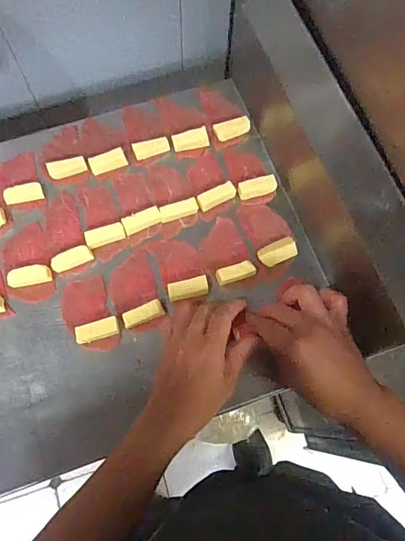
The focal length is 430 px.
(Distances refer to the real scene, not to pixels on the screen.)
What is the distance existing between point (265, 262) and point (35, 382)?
300 mm

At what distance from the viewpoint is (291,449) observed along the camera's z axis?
115.9cm

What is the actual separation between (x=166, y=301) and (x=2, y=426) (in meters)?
0.22

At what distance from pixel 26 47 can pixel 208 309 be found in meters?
0.63

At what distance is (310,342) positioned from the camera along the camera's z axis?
412mm

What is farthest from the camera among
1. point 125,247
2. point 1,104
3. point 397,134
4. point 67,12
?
point 1,104

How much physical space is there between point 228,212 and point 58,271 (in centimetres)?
22.4

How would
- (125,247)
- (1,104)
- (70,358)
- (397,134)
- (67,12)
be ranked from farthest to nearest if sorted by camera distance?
(1,104)
(67,12)
(125,247)
(70,358)
(397,134)

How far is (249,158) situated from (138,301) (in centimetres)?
24.3

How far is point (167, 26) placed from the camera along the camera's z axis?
0.80 metres

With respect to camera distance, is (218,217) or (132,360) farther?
(218,217)

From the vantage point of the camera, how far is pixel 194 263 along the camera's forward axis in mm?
533

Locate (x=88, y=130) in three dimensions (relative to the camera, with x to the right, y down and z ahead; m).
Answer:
(-0.159, -0.196, 0.598)

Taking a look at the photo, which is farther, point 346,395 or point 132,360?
point 132,360

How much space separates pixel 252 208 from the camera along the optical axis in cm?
55.0

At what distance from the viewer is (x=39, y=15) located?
0.73 metres

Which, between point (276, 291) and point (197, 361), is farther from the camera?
point (276, 291)

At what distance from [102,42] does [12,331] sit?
588 millimetres

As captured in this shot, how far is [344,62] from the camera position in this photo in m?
0.44

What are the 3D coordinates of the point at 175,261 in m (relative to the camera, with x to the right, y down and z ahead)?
(-0.034, -0.011, 0.533)

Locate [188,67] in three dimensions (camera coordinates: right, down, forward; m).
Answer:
(-0.029, -0.408, 0.860)

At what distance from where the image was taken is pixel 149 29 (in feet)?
2.62

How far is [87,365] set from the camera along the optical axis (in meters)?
0.49
